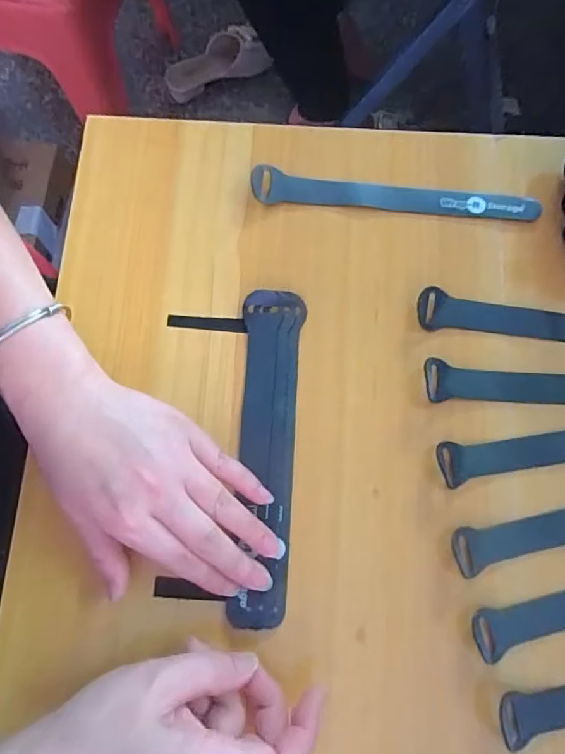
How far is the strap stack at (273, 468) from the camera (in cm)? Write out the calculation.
Edge pixels: (275, 290), (257, 631)
Actual size ≈ 20.9 cm
Size in pixels = √((275 − 257)² + (631 − 290)²) = 341 px
Focal length ≈ 510 px
Distance = focal length × actual size ÷ size in pixels = 510 × 20.9 ÷ 341 = 31.3 cm
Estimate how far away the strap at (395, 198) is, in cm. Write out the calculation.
Edge pixels: (250, 184), (539, 204)
Actual size ≈ 20.1 cm
Size in pixels = √((539 − 250)² + (204 − 184)²) = 290 px
Distance = focal length × actual size ÷ size in pixels = 510 × 20.1 ÷ 290 = 35.3 cm
